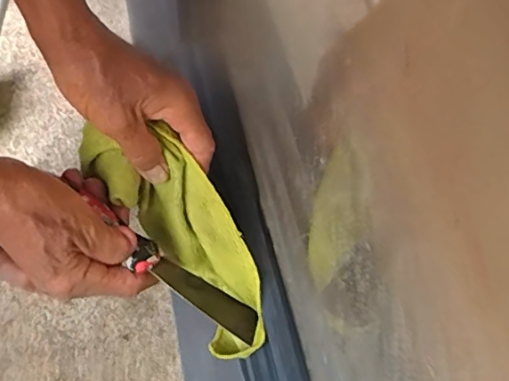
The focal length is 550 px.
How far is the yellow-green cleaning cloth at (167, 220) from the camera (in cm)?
42.4
